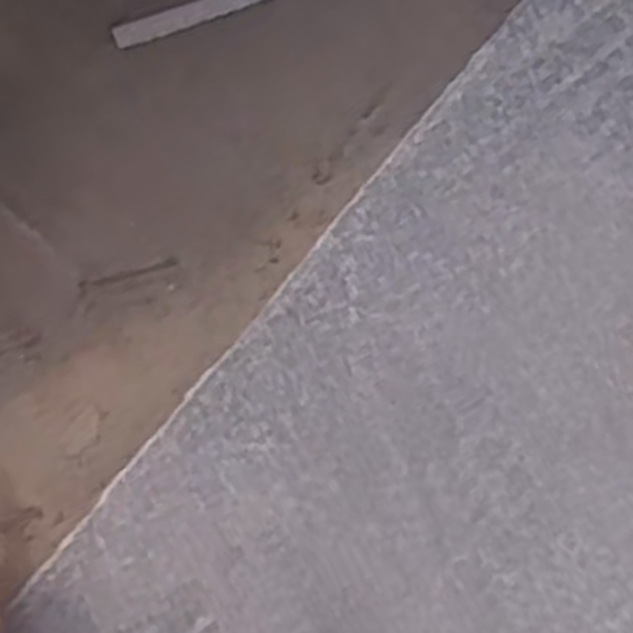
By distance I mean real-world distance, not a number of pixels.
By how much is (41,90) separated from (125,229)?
4.29 inches

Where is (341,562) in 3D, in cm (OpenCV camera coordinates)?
(1.4, 13.6, 62.5)

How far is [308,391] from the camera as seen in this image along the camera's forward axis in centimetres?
64.1

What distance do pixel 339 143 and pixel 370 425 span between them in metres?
0.18

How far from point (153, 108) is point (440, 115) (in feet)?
0.61

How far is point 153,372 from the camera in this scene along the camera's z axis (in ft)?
2.20

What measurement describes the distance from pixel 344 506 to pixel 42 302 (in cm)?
22.1

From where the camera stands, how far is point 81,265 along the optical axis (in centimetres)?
67.5

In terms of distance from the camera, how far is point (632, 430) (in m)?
0.65

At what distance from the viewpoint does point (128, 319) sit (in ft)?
2.21

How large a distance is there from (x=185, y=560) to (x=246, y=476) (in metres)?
0.06

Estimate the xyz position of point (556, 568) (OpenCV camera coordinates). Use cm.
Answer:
(13.4, 14.0, 62.9)

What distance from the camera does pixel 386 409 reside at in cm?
64.2

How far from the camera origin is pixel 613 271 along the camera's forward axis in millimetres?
662

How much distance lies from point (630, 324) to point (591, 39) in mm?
185

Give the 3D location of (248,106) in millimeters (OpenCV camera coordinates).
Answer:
(-44, -136, 694)

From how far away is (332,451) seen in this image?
0.64 metres

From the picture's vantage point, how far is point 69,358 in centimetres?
66.8
